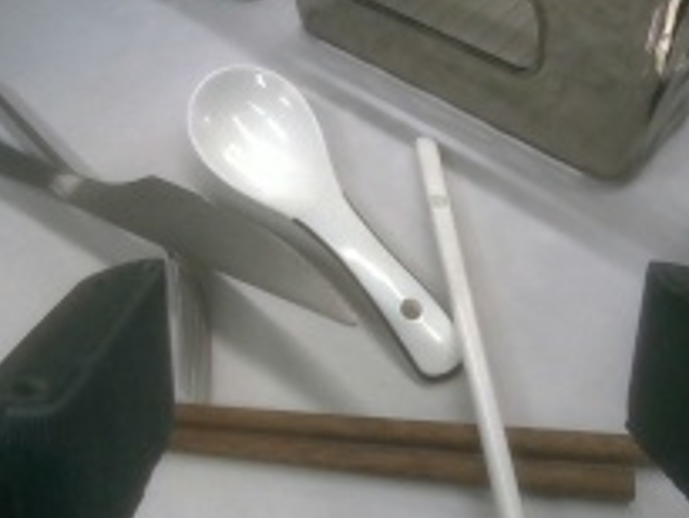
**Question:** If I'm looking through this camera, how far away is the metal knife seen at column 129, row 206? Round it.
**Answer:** The camera is 9in from the metal knife seen at column 129, row 206.

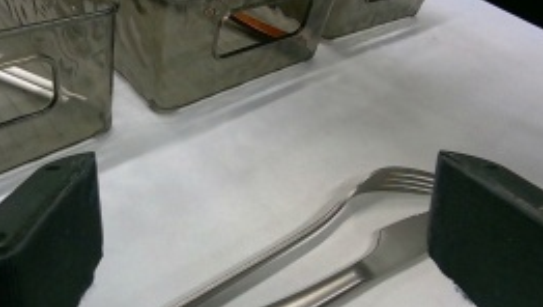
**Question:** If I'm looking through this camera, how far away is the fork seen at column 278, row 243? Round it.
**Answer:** The camera is 9in from the fork seen at column 278, row 243.

